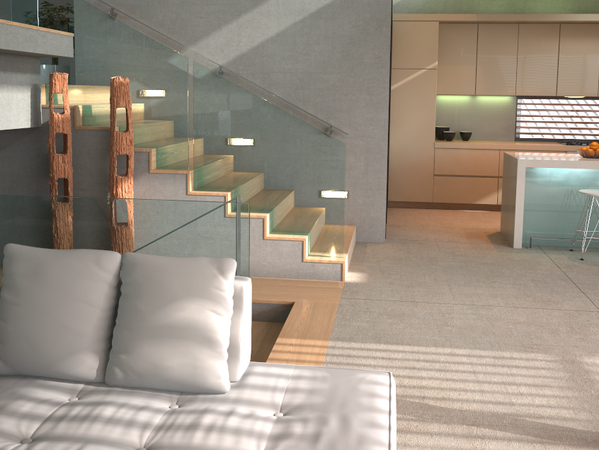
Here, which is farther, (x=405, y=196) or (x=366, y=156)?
(x=405, y=196)

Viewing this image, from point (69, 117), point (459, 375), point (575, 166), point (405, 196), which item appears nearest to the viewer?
point (459, 375)

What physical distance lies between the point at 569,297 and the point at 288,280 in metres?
2.17

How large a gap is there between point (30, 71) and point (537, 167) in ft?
15.4

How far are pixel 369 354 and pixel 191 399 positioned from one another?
1.57m

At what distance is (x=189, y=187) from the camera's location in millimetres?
5166

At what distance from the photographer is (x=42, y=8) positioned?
16.9ft

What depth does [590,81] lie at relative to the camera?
26.0 feet

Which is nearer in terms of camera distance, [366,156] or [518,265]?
[518,265]

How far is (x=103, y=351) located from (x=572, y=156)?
5.49 m

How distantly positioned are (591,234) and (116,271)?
208 inches

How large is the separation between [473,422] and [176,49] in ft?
15.8

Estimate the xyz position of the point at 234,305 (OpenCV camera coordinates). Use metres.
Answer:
(-0.26, 0.31, 2.53)

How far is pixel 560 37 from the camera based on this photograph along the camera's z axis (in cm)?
786

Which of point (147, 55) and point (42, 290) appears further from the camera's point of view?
point (147, 55)

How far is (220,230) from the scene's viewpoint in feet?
10.0

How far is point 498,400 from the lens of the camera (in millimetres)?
3194

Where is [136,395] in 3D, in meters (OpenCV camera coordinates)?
(-0.60, 0.62, 2.40)

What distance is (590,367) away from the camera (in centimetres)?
356

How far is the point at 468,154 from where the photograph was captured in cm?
813

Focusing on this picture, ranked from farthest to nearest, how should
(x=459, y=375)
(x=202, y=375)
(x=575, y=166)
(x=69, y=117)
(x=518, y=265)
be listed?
(x=575, y=166) → (x=518, y=265) → (x=69, y=117) → (x=459, y=375) → (x=202, y=375)

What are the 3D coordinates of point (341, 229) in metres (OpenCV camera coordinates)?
(0.34, 0.04, 5.14)

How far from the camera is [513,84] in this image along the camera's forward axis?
26.5ft
